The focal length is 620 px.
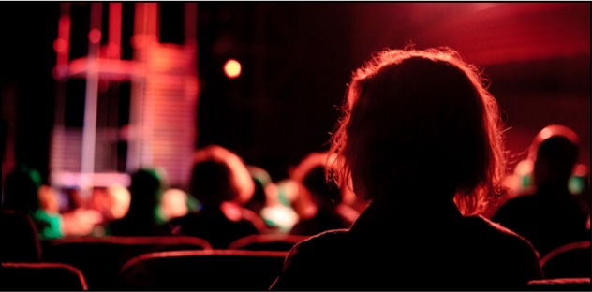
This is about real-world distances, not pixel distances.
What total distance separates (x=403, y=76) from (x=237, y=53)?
9061mm

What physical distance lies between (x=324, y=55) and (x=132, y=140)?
617cm

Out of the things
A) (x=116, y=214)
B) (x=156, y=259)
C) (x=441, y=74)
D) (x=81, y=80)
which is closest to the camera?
(x=441, y=74)

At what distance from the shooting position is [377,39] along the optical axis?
374 inches

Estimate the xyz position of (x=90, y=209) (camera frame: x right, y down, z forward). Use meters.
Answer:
(-4.21, 1.30, 12.61)

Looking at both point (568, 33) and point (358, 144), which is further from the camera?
point (568, 33)

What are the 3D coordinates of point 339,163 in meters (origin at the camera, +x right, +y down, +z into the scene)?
(0.11, 0.04, 1.50)

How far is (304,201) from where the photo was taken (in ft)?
13.8

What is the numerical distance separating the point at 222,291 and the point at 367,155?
3.17ft

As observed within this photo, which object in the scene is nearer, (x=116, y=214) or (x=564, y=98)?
(x=116, y=214)

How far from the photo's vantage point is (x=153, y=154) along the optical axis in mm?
12516

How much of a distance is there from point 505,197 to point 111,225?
4487 mm

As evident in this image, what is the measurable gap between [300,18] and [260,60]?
0.92 meters

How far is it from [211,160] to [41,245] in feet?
3.75

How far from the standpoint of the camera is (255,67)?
10016 millimetres

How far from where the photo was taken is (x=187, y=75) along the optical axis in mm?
13055

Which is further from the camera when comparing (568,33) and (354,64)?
(568,33)

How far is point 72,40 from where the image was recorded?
14156 mm

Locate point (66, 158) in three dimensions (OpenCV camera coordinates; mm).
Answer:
(-5473, 301, 14641)

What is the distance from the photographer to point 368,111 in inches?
52.8

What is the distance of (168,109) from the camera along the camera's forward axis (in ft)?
41.7

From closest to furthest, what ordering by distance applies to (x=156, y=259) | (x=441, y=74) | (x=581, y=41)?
1. (x=441, y=74)
2. (x=156, y=259)
3. (x=581, y=41)

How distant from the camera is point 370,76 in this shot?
1404 mm
